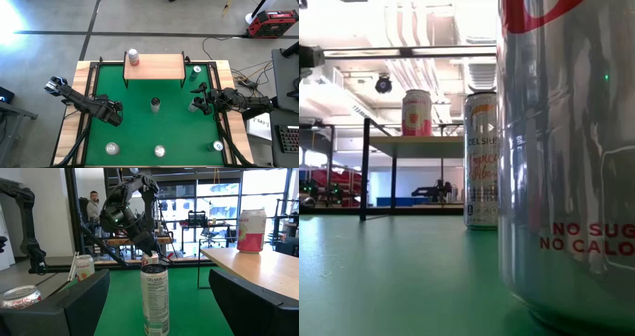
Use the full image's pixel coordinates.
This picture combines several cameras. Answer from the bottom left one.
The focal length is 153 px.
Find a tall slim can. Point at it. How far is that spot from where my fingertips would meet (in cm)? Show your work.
Where the fingertips would meet: pixel (163, 277), depth ≈ 10.9 cm
Tall slim can: pixel (154, 299), depth ≈ 27.8 cm
Forward = object depth - fingertip depth = 27.8 - 10.9 = 16.9 cm
Right of the fingertips ≈ 0.1 cm
Down from the fingertips ≈ 6.9 cm
Straight-line distance = sqrt(forward^2 + right^2 + down^2) = sqrt(16.9^2 + 0.1^2 + 6.9^2) = 18.3 cm
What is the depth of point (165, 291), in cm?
28.4
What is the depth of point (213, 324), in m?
0.387
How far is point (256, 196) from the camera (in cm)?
414.1
